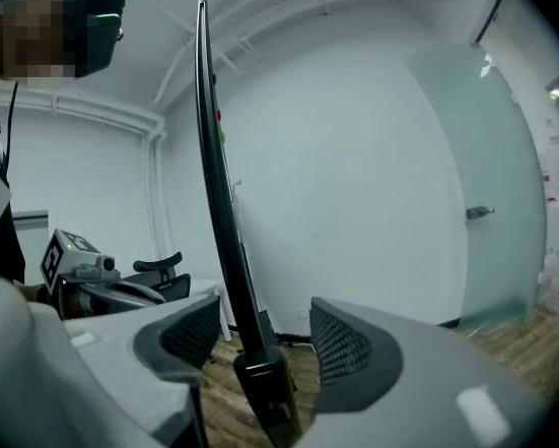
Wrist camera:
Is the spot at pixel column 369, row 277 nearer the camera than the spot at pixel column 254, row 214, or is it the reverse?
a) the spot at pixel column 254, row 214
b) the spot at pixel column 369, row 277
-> b
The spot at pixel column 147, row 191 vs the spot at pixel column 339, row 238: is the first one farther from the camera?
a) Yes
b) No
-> a
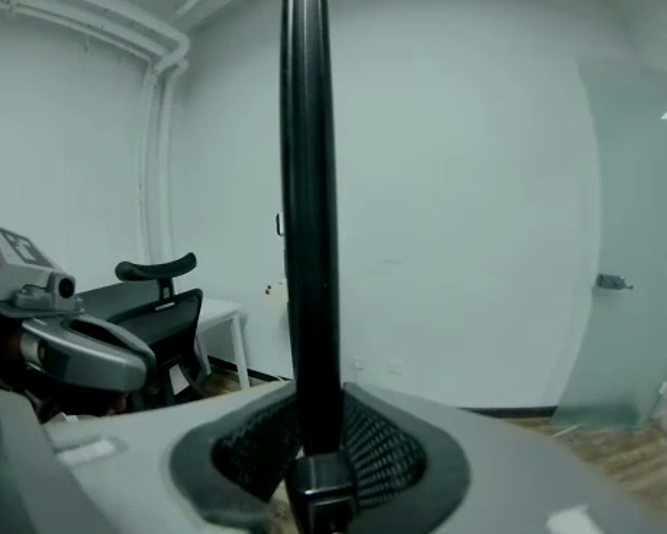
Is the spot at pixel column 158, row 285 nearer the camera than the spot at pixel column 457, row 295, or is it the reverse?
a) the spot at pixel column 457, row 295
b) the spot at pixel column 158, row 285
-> b
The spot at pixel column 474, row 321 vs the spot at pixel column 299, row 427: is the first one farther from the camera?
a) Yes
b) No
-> a
